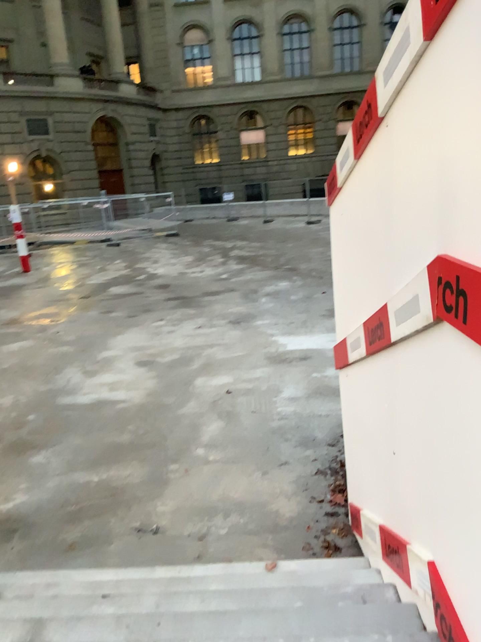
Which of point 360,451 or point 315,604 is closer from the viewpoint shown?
point 315,604

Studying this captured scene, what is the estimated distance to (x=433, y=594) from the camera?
148cm

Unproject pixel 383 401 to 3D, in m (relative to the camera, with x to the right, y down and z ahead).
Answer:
(0.56, 0.34, 2.07)

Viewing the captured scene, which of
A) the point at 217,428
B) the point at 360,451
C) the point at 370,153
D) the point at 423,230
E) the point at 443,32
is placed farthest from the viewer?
the point at 217,428

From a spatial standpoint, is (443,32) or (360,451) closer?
(443,32)

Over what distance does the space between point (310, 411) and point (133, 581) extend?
2.79 meters

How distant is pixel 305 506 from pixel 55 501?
5.86 ft

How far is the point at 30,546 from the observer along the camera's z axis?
11.0 ft

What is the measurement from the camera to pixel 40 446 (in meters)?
4.53

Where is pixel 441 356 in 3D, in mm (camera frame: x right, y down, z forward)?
(505, 106, 1333)

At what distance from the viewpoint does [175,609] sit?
2.04 metres

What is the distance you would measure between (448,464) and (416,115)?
2.98ft

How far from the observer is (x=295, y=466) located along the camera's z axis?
4.01 m

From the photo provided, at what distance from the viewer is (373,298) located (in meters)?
2.41

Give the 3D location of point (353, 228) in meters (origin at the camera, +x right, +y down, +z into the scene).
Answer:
(0.52, -0.39, 2.41)

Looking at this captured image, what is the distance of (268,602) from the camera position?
2.08 meters

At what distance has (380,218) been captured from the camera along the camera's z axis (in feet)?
6.13

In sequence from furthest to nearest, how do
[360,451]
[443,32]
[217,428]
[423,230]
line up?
1. [217,428]
2. [360,451]
3. [423,230]
4. [443,32]

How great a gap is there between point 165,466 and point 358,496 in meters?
1.79

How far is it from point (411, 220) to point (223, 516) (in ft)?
8.46

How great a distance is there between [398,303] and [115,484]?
9.69 ft

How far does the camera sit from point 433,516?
4.91ft
